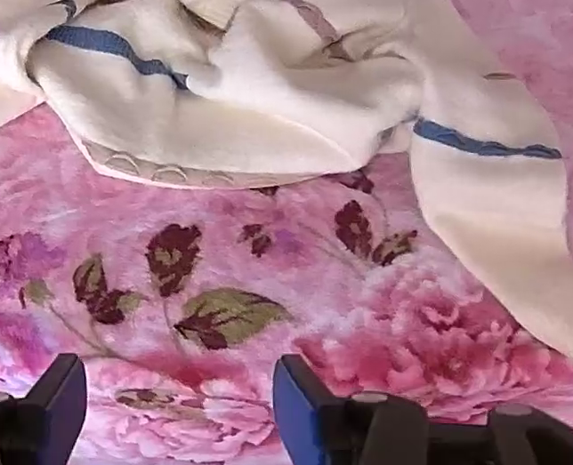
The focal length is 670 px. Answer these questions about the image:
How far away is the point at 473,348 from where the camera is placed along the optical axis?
0.491 meters

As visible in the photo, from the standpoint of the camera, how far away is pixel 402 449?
0.294ft

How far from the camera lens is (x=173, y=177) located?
51.4 cm

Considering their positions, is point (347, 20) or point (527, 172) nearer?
point (527, 172)

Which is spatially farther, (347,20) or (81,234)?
(347,20)

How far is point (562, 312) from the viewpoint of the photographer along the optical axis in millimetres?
482

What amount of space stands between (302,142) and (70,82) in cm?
19.7

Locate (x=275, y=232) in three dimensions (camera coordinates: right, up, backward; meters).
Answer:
(-0.009, 0.000, -0.518)

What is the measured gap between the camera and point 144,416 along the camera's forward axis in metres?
0.482

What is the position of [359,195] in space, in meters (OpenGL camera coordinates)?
(0.060, 0.030, -0.545)

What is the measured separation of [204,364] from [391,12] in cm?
35.7

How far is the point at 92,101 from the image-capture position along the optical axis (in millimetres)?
515

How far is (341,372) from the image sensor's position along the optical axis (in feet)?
1.558

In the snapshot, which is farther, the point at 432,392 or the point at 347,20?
the point at 347,20

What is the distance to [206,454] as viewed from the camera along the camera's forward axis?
1.694 ft

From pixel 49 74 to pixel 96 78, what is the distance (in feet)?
0.134

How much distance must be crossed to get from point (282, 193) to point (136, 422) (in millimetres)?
216

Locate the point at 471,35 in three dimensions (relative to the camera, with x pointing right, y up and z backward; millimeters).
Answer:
(200, 204, -660)

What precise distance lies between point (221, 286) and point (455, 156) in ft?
0.669

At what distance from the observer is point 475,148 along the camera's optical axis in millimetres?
497

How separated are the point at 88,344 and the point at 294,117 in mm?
232
